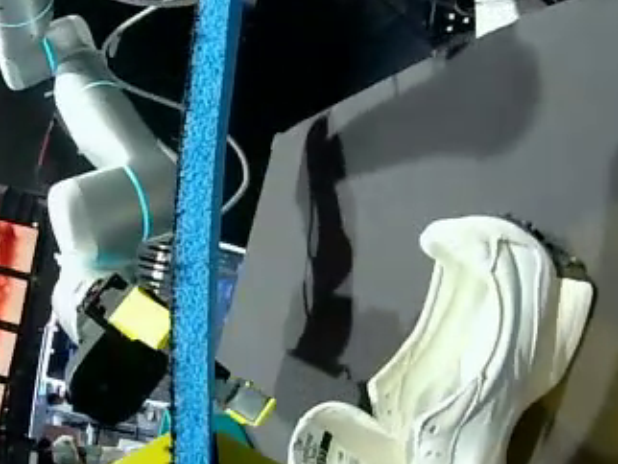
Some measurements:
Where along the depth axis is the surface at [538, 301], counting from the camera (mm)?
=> 210 millimeters
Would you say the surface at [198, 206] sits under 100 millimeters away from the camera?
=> yes
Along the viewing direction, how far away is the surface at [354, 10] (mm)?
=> 2538 millimeters
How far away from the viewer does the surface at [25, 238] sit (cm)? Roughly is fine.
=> 511 centimeters
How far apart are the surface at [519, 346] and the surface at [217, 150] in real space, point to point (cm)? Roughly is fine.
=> 21 centimeters
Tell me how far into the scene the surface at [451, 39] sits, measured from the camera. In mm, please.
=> 1648 millimeters
